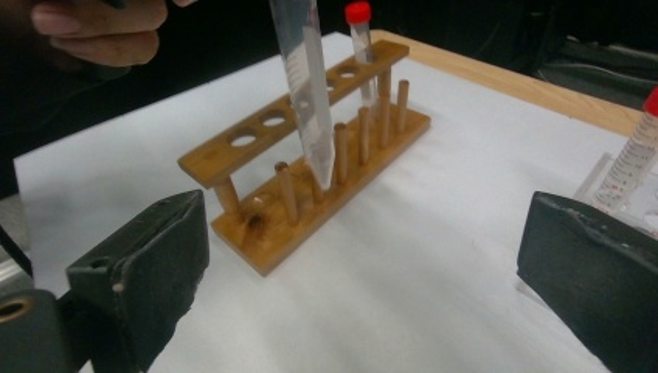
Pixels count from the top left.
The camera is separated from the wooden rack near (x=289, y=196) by 10 in.
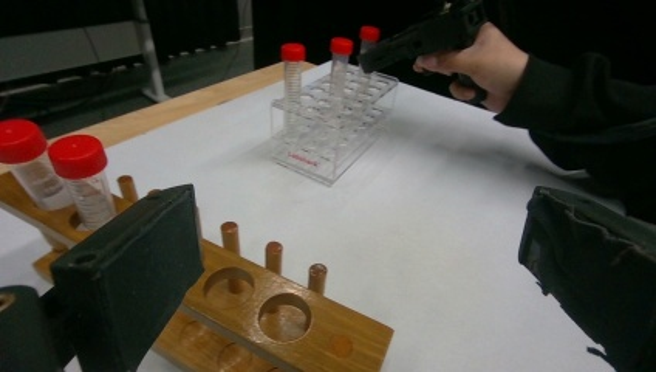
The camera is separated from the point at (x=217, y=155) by 15 in.
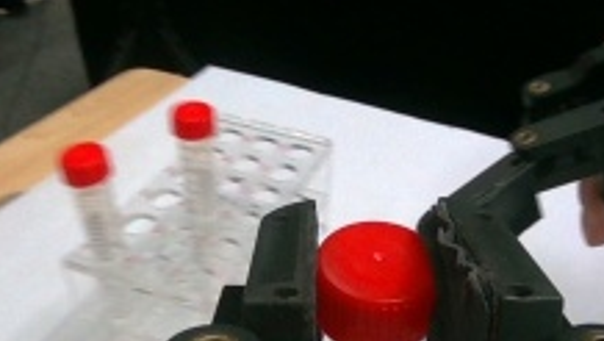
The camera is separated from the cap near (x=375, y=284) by 3 in.
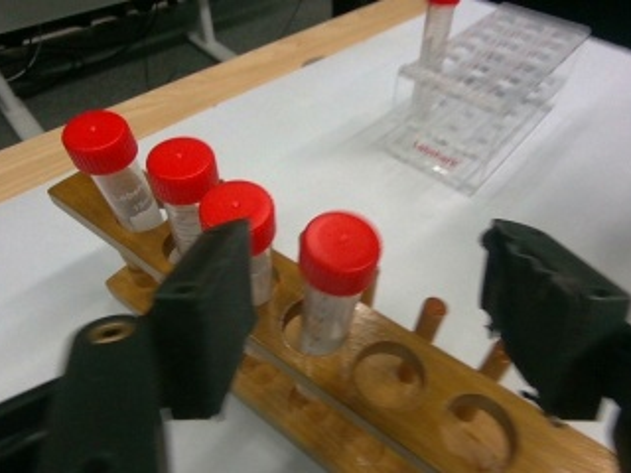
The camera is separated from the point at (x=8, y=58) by 66 in.
